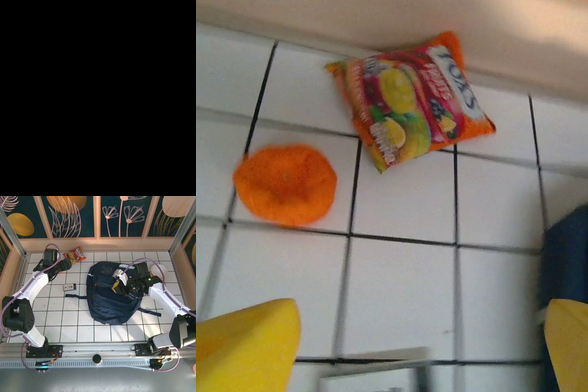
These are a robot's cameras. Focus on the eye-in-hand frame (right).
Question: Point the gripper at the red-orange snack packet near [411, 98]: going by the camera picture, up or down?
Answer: up

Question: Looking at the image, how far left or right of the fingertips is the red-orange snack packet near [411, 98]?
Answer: 0.3 in left

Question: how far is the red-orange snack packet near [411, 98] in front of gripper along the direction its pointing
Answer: 9.9 in

